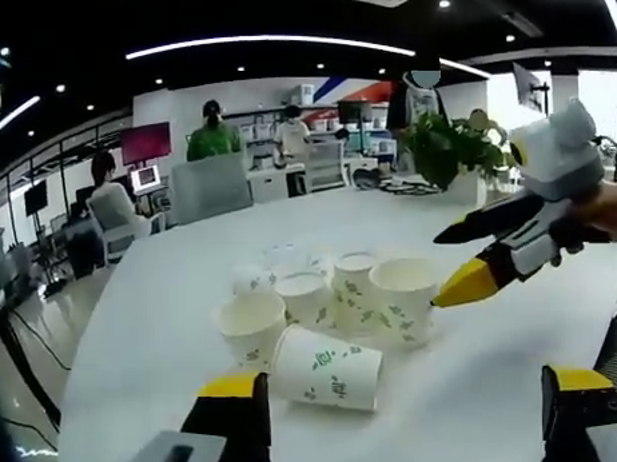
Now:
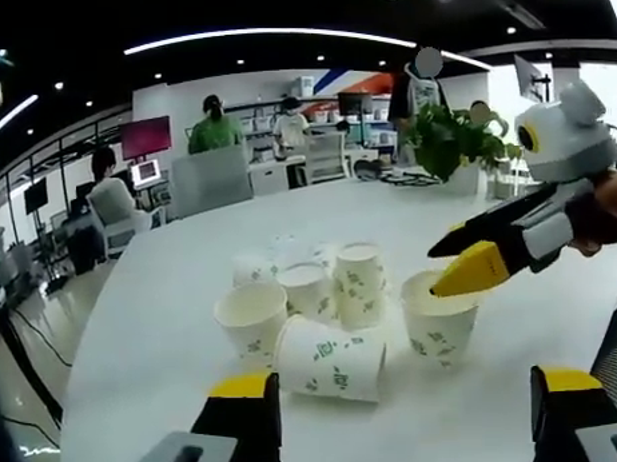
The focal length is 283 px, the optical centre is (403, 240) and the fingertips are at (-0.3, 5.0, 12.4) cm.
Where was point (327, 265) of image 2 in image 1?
[326, 274]
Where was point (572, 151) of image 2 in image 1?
[558, 174]
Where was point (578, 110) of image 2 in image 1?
[567, 134]
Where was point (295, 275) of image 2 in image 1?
[294, 284]
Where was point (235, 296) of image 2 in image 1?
[233, 305]
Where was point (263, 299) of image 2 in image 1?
[262, 308]
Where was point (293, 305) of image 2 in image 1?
[291, 314]
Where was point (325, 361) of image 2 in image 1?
[323, 370]
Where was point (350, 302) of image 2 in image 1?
[348, 312]
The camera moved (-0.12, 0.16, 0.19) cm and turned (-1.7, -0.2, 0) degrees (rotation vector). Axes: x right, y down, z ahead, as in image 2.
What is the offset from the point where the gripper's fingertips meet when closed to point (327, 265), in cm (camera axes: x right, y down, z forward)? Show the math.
Same point in image 1: (326, 274)
Lens distortion: small
Corrected for the turn = (326, 274) rotated by (1.7, 0.2, 0) degrees = (327, 265)
Shift in x = 327 - 327 = 0 px, too small to triangulate
Depth ≈ 34.7 cm
Right of the camera ≈ -9.6 cm
Down from the camera ≈ 3.1 cm
Offset = (right, down, depth) - fingertips = (-9.6, 3.1, 34.7) - (-0.3, 5.0, 12.4) = (-9.3, -1.9, 22.3) cm
Would the fingertips close on that exact spot? no
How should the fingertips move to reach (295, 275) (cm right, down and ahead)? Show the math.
Same point in image 1: (294, 284)
Lens distortion: small
Corrected for the turn = (294, 284) rotated by (1.7, 0.2, 0) degrees = (296, 275)
Shift in x = 296 - 295 = 1 px, too small to triangulate
Depth ≈ 27.2 cm
Right of the camera ≈ -11.0 cm
Down from the camera ≈ 3.6 cm
Offset = (right, down, depth) - fingertips = (-11.0, 3.6, 27.2) - (-0.3, 5.0, 12.4) = (-10.7, -1.4, 14.8) cm
Would the fingertips close on that exact spot? no
